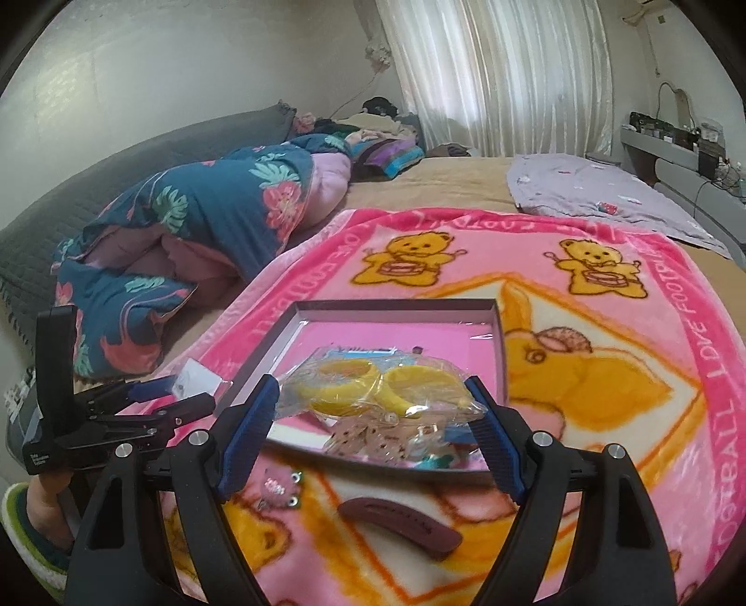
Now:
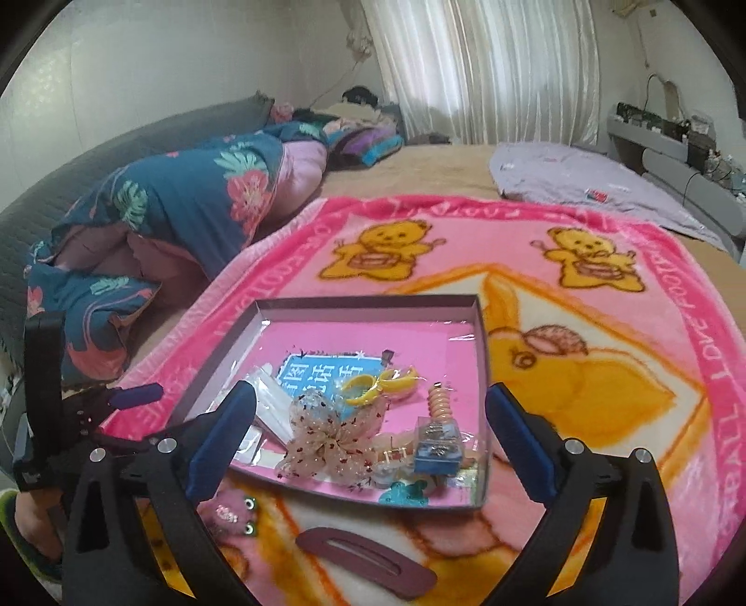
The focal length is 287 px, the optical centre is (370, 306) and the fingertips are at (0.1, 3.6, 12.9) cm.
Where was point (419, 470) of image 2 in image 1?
[448, 440]
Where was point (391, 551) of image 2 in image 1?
[422, 515]
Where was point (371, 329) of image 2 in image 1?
[401, 329]
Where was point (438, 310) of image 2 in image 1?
[460, 312]
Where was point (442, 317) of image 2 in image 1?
[464, 319]
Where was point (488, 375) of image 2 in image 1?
[505, 368]
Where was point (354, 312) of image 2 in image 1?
[385, 313]
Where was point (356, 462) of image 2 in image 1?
[393, 447]
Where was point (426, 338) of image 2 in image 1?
[451, 336]
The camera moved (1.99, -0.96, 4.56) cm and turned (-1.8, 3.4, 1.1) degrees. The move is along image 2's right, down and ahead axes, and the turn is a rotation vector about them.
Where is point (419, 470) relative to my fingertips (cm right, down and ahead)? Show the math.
Match in image 1: (448, 440)
Lens distortion: too large to triangulate
Estimated depth ≈ 16.1 cm
Right of the camera ≈ 3.2 cm
Down from the camera ≈ 10.6 cm
From the fingertips = (right, down, depth) - fingertips = (3.2, 10.6, 16.1) - (0.1, 3.6, 12.9) = (3.1, 7.0, 3.2) cm
Would closing now pinch that exact spot? no
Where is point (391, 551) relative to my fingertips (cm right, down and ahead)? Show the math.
Match in image 1: (422, 515)
Lens distortion: too large to triangulate
Estimated depth ≈ 14.5 cm
Right of the camera ≈ 1.5 cm
Down from the camera ≈ 17.2 cm
From the fingertips = (right, down, depth) - fingertips = (1.5, 17.2, 14.5) - (0.1, 3.6, 12.9) = (1.4, 13.6, 1.6) cm
Would closing now pinch that exact spot? no
